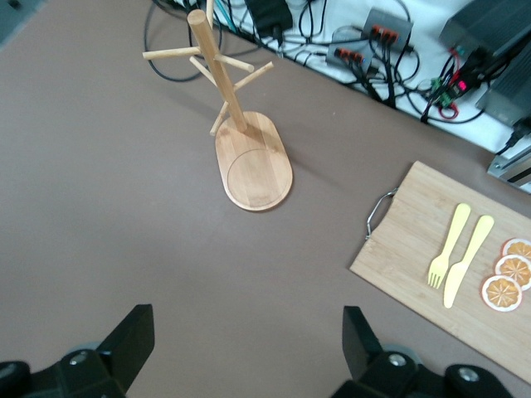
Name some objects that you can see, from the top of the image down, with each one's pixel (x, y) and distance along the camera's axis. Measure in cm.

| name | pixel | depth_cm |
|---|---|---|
| black power adapter | [270, 17] | 72.6 |
| gray power supply | [377, 19] | 66.2 |
| gray power supply | [495, 26] | 61.6 |
| gray power supply | [345, 39] | 66.1 |
| gray power supply | [508, 100] | 57.4 |
| wooden mug tree | [255, 168] | 63.8 |
| yellow knife | [485, 223] | 54.3 |
| wooden cutting board | [396, 259] | 55.2 |
| yellow fork | [439, 265] | 53.5 |
| orange slice | [500, 293] | 51.2 |

